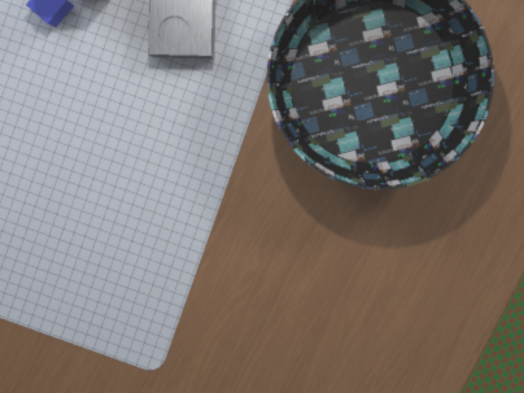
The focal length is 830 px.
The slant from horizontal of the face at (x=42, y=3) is 0°.
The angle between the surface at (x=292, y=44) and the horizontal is 72°.
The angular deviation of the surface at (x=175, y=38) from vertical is 89°.
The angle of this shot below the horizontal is 85°.
